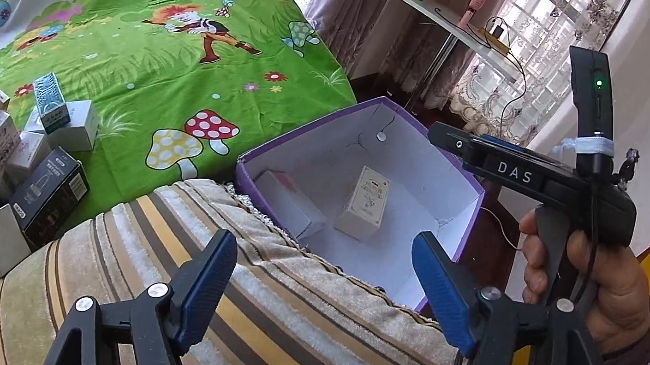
Estimate the true distance between the striped cushion @ 303,349 and the white box @ 360,218. Answer in centimeters.
Around 27 cm, point to point.

What's the real length of the white box @ 360,218, longest dimension? Answer in centimeters.
around 10 cm

Which of these is closer to the viewer: the white box @ 360,218 or the striped cushion?
The striped cushion is the nearer one.

